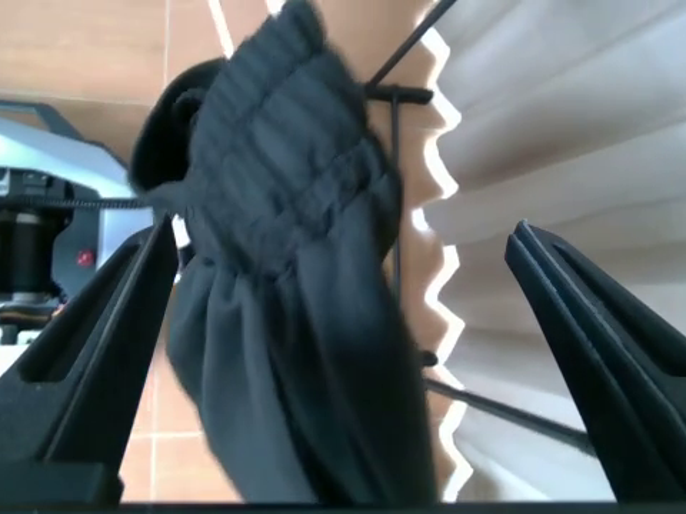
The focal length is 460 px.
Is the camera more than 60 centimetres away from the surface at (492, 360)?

Yes

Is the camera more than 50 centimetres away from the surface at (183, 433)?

Yes

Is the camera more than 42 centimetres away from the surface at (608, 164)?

Yes

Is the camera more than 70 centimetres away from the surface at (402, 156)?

Yes

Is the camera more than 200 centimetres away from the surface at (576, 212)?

No

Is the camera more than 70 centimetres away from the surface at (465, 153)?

Yes

